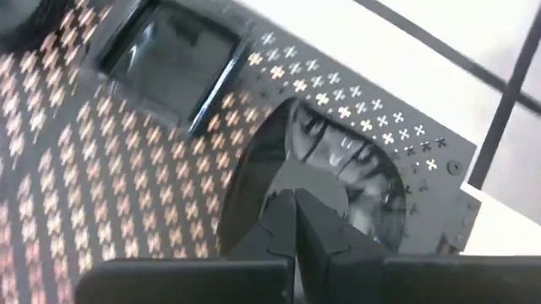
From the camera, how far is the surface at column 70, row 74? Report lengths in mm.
Approximately 152 mm.
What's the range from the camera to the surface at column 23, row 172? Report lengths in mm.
Approximately 140 mm.
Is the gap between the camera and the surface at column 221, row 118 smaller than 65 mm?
Nope.
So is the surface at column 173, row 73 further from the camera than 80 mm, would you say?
Yep.
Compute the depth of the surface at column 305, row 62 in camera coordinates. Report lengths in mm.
Approximately 171 mm.
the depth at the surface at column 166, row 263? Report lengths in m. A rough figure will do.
Approximately 0.03 m.
